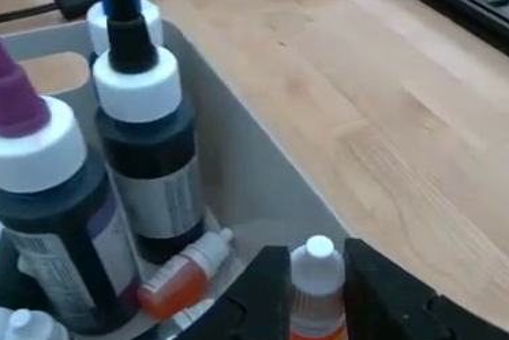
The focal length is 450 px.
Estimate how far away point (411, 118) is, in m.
0.298
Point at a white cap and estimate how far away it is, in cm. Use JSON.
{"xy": [34, 331], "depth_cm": 13.7}
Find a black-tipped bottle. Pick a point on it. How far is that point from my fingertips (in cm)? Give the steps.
Where the fingertips would meet: at (316, 257), depth ≈ 10.9 cm
Black-tipped bottle: at (143, 118), depth ≈ 14.5 cm
Ahead = object depth − fingertip depth = 14.5 − 10.9 = 3.6 cm
Right of the fingertips ≈ -5.3 cm
Down from the fingertips ≈ -3.9 cm
Distance = √(ahead² + right² + down²) = √(3.6² + (-5.3)² + (-3.9)²) = 7.5 cm
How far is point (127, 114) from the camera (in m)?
0.144
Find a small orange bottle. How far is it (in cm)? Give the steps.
Pixel: (175, 288)
Edge pixels: (145, 309), (230, 247)
Apparent size = √((230 − 145)² + (309 − 247)²) = 105 px
Actual size ≈ 4.4 cm
Distance from the camera = focal length × actual size ÷ apparent size = 450 × 4.4 ÷ 105 = 18.9 cm
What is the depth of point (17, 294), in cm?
15.9
